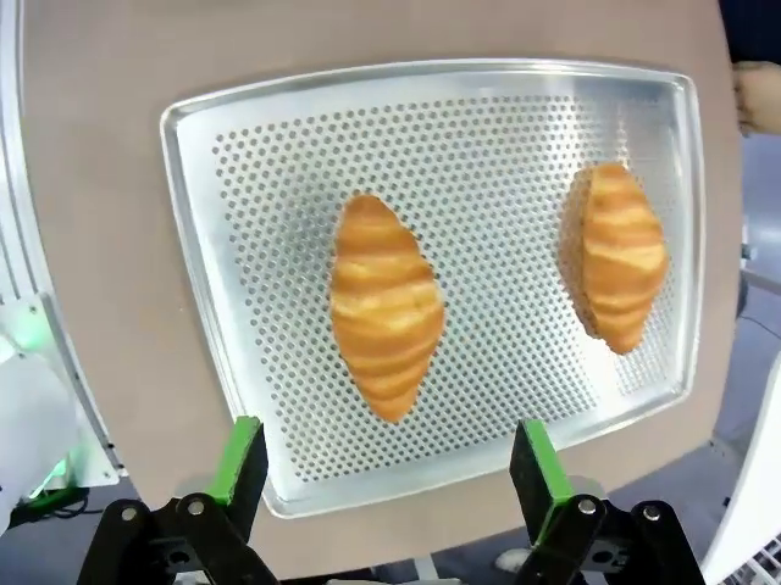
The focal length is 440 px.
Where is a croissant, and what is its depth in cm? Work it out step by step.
Location: (386, 301)
Edges: (331, 307), (443, 307)
Apparent size = 443 - 331 = 112 px
Physical size ≈ 6.6 cm
Distance = focal length * physical size / apparent size = 440 * 6.6 / 112 = 25.9 cm
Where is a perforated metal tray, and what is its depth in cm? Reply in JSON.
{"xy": [472, 146], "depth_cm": 27.3}
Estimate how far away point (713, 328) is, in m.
0.365
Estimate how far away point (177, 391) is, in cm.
28.6
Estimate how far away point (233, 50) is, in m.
0.231
